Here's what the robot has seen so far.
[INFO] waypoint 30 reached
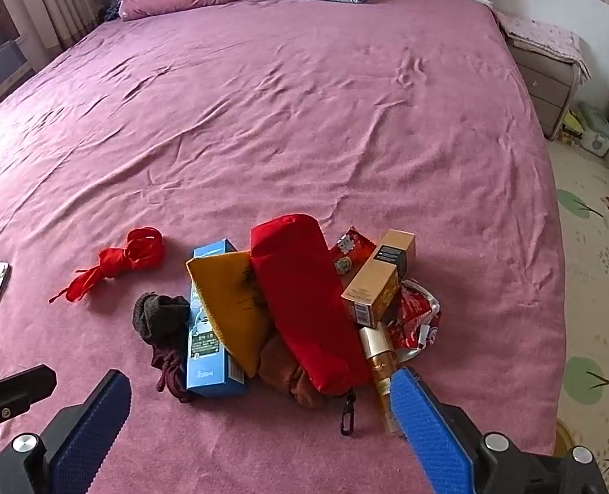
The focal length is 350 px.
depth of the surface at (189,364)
31.8 cm
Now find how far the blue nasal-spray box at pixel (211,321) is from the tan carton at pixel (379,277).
17.8 cm
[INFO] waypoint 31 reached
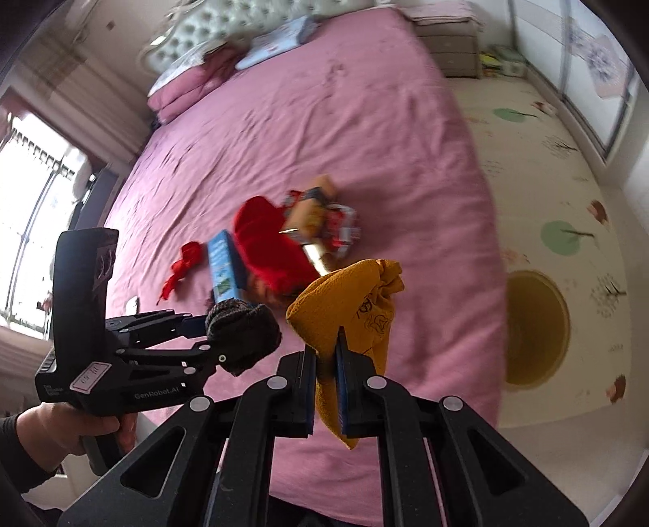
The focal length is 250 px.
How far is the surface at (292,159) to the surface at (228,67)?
139.1 cm
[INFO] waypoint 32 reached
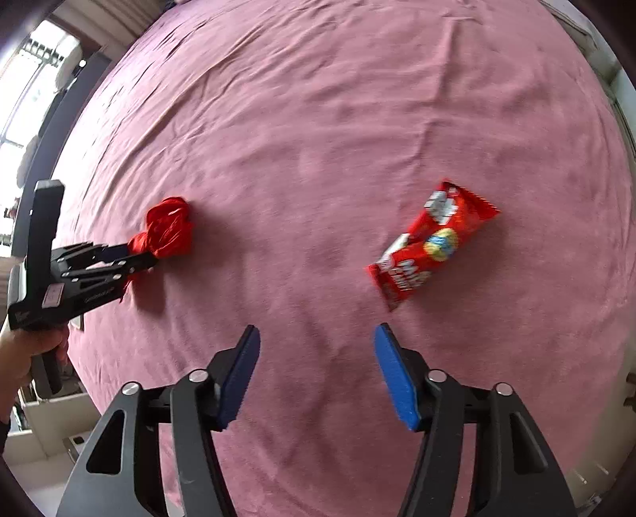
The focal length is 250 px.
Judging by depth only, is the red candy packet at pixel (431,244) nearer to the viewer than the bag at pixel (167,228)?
Yes
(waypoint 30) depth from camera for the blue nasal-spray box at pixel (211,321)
31.0 cm
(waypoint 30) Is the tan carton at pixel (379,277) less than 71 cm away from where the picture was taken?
Yes
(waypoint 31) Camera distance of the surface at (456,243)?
32.1 cm
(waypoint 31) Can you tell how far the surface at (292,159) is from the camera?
51.0 cm
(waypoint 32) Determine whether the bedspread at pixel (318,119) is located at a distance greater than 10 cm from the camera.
Yes
